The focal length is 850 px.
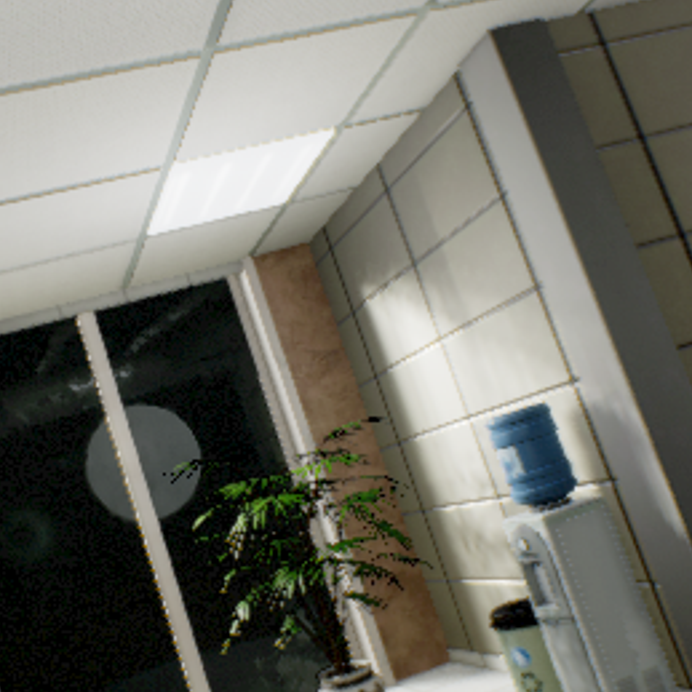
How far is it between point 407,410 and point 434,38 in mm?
2602

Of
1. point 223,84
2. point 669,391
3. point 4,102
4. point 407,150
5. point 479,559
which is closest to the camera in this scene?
point 4,102

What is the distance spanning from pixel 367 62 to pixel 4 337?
3.35 meters

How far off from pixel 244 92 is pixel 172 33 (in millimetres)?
723

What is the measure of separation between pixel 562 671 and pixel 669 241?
2.10 metres

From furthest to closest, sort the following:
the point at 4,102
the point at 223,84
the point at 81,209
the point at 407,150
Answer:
the point at 407,150 → the point at 81,209 → the point at 223,84 → the point at 4,102

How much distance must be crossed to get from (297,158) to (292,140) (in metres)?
0.29

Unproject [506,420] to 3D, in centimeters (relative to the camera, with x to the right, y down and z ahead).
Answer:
(73, 37, 439)

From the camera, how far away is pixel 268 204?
556cm

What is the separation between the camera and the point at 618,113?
4520 mm

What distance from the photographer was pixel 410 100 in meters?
4.81

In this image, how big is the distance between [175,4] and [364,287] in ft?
10.7

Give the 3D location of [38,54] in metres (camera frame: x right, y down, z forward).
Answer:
(-1.12, -1.06, 3.01)

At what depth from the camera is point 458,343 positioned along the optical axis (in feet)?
17.3

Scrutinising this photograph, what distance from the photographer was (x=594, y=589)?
13.9 ft

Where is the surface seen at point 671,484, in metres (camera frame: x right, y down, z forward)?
(1.36, 0.62, 4.06)

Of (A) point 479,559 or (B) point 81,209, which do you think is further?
(A) point 479,559

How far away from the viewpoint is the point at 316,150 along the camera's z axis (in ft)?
16.4

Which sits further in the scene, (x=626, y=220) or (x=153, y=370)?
(x=153, y=370)

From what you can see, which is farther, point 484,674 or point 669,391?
point 484,674

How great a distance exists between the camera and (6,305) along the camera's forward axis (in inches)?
217

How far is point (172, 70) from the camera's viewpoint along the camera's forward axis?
3507 mm

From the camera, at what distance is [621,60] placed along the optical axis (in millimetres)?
4609
